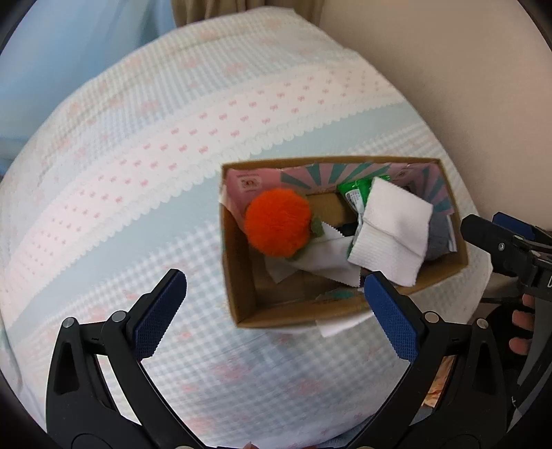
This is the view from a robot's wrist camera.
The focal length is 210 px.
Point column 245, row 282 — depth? 236 mm or so.
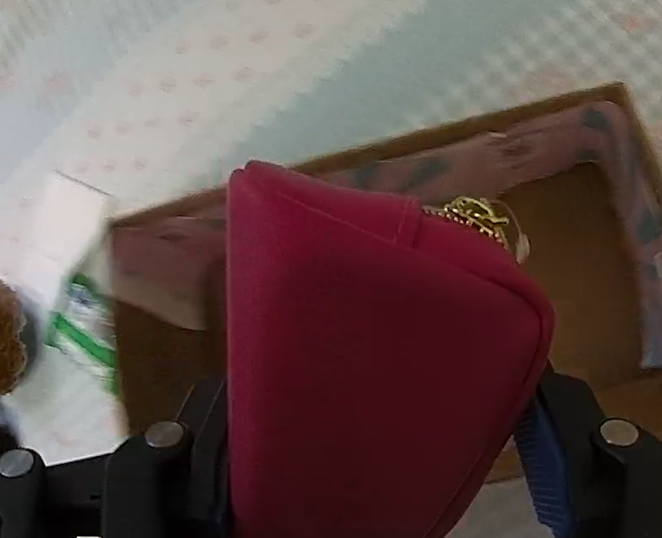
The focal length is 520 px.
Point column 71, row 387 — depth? 450 mm or so.
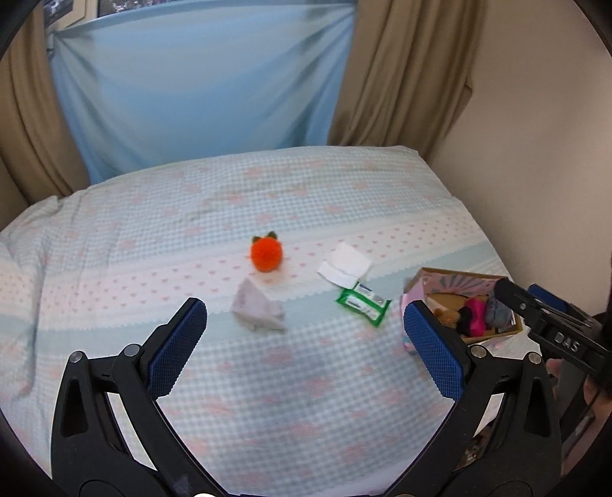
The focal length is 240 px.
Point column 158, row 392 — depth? 60 mm or so.
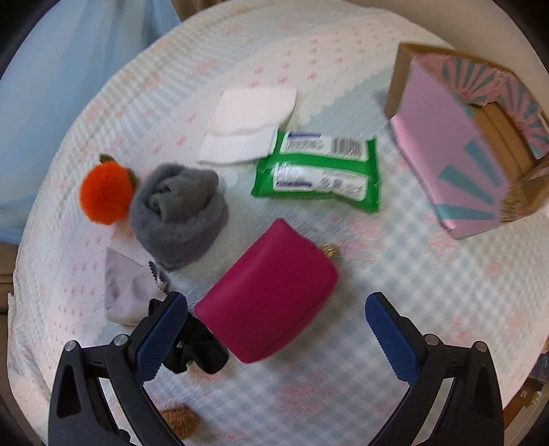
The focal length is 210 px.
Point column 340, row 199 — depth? 179 mm or so.
